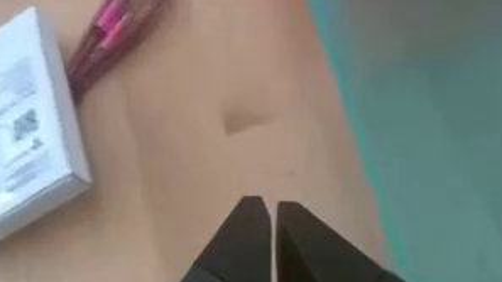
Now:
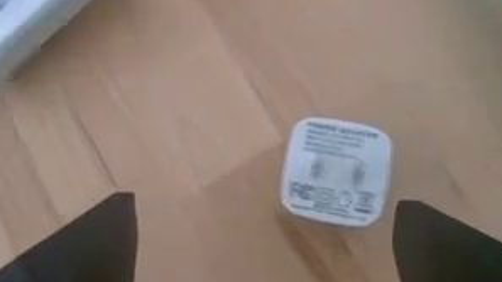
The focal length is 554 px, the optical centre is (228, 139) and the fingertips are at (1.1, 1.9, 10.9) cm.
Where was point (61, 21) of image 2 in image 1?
[25, 221]
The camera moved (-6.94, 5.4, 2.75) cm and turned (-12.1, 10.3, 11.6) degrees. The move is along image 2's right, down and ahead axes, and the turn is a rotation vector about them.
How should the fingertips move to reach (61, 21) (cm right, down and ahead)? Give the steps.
Match in image 1: (25, 221)
Lens distortion: small
Without the rotation = (25, 221) rotated by (12.1, -10.3, -11.6) degrees = (-81, 158)
Parallax in x = -81 - 61 = -142 px
Pixels from centre = -81 - 228 = -309 px
Depth = (focal length * move right - pixels from centre * move ahead) / parallax = (554 * (-6.94) - (-309) * 2.75) / (-142) = (-3844.76 - (-849.75)) / (-142) = -2995.01 / (-142) = 21.1 cm
Right of the camera = (x - centre x) * depth / focal length = (61 - 228) * 21.1 / 554 = -6.4 cm
Down from the camera = (y - centre y) * depth / focal length = (21 - 139) * 21.1 / 554 = -4.5 cm
Offset = (right, down, depth) - fingertips = (-6.4, -4.5, 21.1) - (1.1, 1.9, 10.9) = (-7.5, -6.4, 10.2) cm
Between the fingers? no
